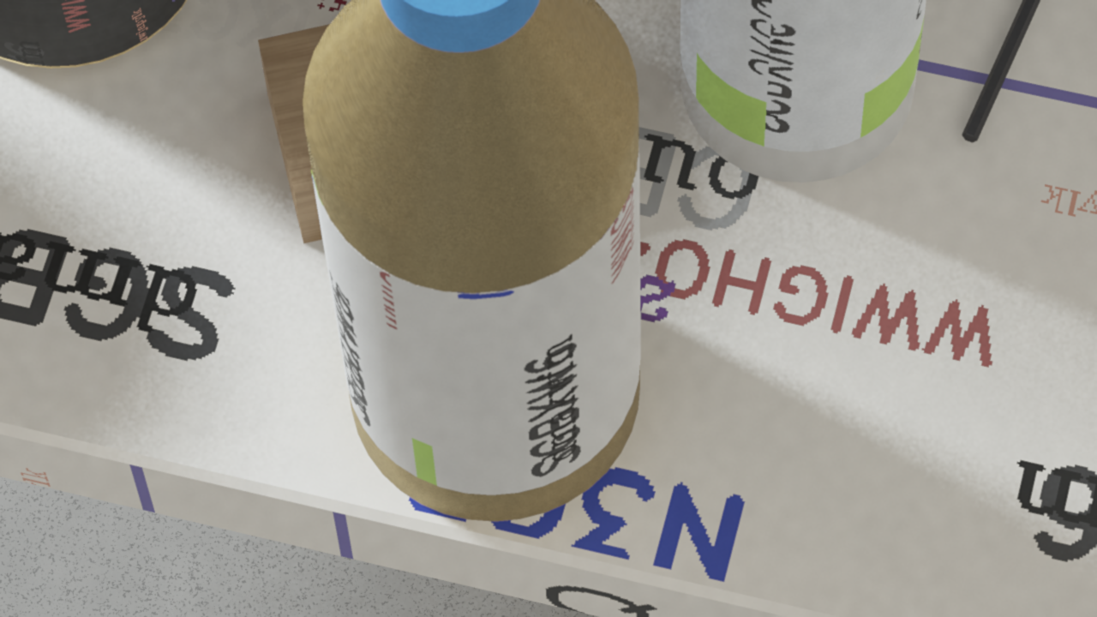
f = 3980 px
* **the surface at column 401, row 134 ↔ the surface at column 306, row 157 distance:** 145 mm
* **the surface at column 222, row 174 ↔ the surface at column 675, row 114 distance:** 104 mm
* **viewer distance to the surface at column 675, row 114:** 907 mm
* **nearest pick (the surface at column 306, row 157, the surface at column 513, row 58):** the surface at column 513, row 58
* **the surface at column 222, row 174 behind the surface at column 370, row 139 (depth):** 164 mm
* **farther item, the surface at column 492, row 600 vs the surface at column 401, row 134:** the surface at column 492, row 600
